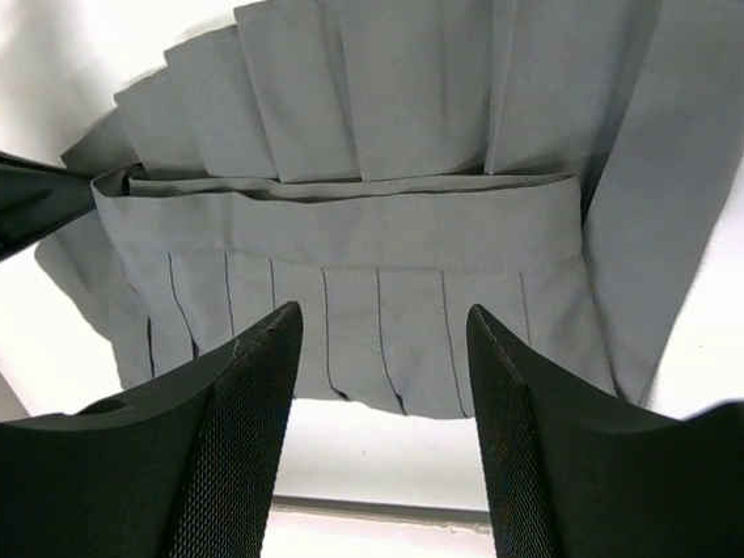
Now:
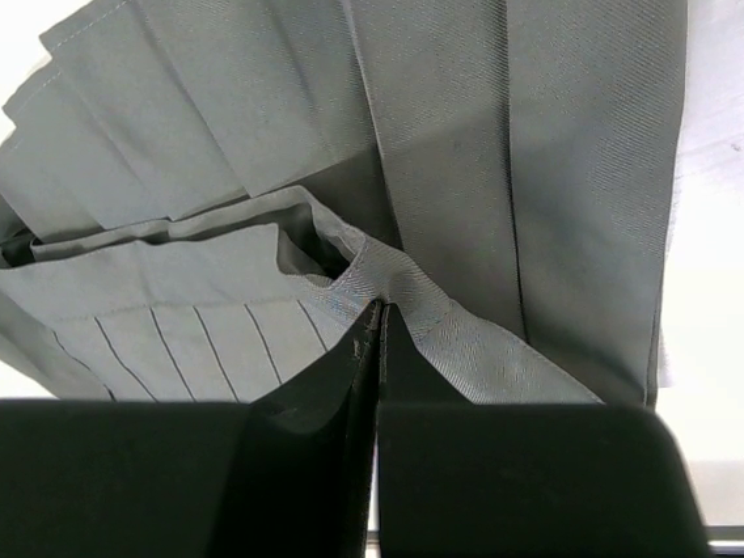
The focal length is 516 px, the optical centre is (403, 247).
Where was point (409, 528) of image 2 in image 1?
on the gripper
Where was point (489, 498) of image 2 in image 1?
on the gripper
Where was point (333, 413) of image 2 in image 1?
on the gripper
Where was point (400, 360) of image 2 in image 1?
on the gripper
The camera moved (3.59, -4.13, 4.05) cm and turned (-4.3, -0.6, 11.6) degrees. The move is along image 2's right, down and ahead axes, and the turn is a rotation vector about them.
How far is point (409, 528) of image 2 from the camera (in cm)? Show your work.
Same point in image 1: it moves with the camera, so can't triangulate
Estimated depth ≈ 2.9 cm
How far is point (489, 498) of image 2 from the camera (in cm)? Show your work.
Same point in image 1: it moves with the camera, so can't triangulate
Estimated depth ≈ 3.0 cm
